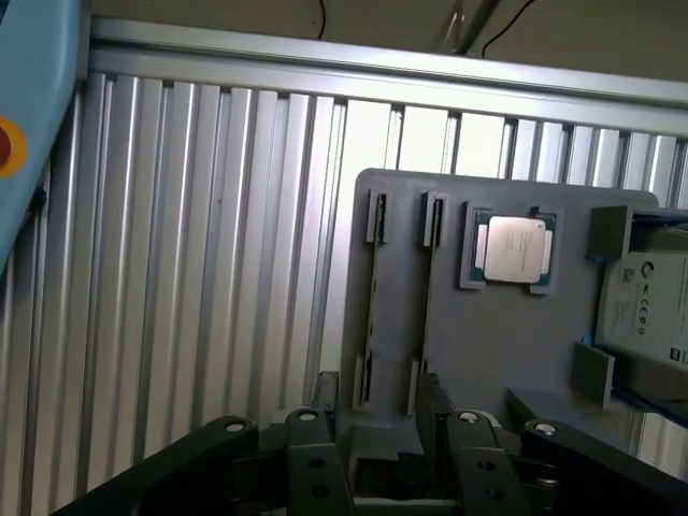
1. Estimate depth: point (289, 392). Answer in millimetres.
301 millimetres.
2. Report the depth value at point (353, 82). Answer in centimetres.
Roughly 29.0 centimetres from the viewpoint.
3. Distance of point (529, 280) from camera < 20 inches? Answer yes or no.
Yes.
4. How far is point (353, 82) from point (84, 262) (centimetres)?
Around 22.7 centimetres, point to point.
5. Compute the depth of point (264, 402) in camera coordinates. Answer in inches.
Close to 11.9 inches.
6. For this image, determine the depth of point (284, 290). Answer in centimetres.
Depth: 29.8 centimetres.
